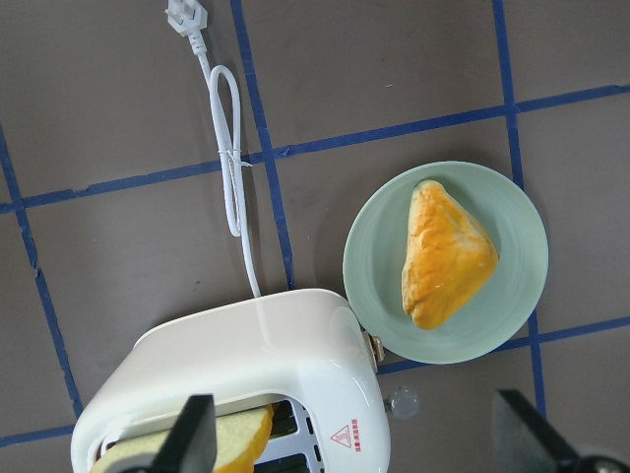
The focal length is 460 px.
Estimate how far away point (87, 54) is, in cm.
41.5
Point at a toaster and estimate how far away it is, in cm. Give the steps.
Location: (291, 350)
Edge pixels: (106, 380), (376, 380)
Span in pixels = 376 - 106 = 270 px
Physical span ≈ 20.7 cm
Distance = focal length * physical span / span in pixels = 460 * 20.7 / 270 = 35.3 cm
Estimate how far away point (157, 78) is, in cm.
42.1
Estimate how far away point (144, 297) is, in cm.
45.8
